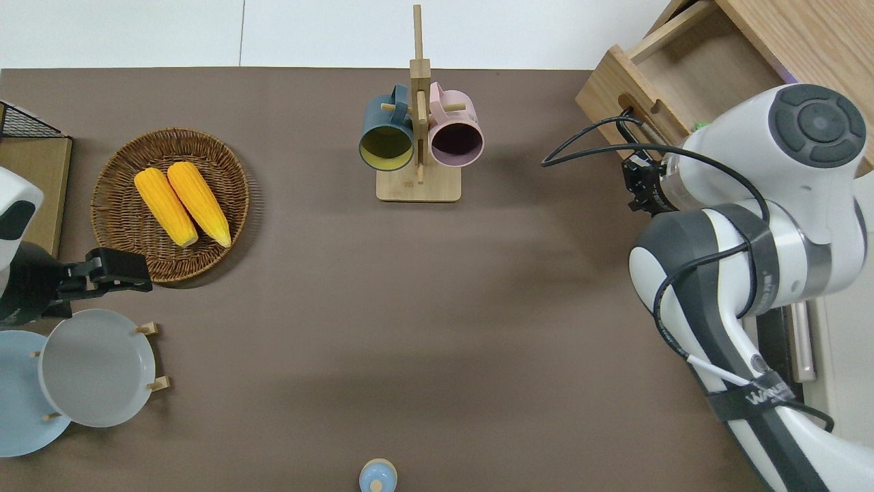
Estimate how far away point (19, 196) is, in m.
0.343
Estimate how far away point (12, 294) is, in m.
0.366
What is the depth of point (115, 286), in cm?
46.6
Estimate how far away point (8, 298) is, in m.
0.364
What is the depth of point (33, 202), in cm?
35.4
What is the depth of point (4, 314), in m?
0.370
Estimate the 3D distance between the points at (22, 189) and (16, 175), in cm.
1.8
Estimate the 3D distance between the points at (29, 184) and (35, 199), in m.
0.011
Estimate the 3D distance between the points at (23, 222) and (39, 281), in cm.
6.1
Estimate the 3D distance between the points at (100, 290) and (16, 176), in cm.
14.1
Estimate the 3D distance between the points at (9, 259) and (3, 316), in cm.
5.5
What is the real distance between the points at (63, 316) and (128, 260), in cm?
13.1
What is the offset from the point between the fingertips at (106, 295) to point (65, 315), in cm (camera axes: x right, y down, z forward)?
-3.8, 2.0, -0.9
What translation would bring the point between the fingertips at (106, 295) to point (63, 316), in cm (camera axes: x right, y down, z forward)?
-3.7, 2.1, -1.4
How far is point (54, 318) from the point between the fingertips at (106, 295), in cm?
5.0
